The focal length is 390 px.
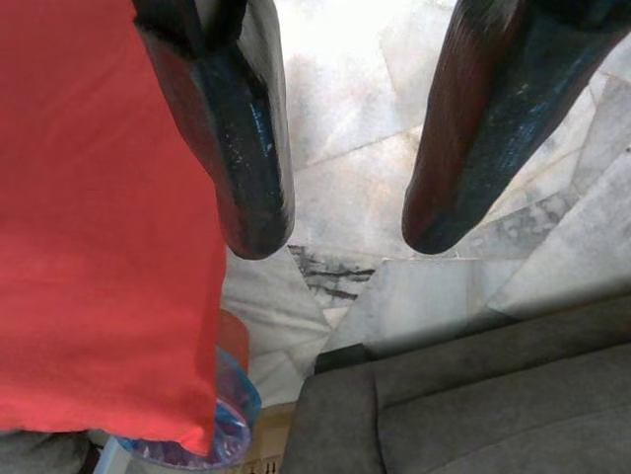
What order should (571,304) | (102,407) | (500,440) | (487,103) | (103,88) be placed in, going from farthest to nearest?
(571,304)
(500,440)
(103,88)
(102,407)
(487,103)

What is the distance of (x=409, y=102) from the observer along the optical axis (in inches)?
27.32

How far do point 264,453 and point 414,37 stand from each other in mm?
1010

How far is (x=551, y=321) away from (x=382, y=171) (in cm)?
49.1

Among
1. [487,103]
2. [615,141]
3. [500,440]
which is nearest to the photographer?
[487,103]

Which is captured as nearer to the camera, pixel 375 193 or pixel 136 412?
pixel 136 412

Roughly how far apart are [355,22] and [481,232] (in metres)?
0.490

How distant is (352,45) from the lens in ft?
2.125

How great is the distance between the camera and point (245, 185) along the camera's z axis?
0.066 meters

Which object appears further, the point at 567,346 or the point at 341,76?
the point at 567,346

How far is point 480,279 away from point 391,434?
39.7 cm

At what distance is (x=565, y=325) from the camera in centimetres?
80.7

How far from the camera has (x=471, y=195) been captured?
7.0 cm

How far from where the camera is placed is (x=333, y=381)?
2.914 feet

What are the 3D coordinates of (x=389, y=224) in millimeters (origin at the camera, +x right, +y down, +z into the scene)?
(152, -35, 822)

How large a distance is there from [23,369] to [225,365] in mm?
533

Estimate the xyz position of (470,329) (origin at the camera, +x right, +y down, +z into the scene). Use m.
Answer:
(0.382, 0.220, 0.967)

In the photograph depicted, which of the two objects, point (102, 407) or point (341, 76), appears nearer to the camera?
point (102, 407)

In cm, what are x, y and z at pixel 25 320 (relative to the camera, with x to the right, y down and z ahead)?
(-20.3, 5.5, 26.7)

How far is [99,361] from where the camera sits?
11.43 inches

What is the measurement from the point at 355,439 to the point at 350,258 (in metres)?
0.370

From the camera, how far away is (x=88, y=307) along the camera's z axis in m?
0.294

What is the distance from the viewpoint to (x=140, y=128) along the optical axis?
37.3 centimetres
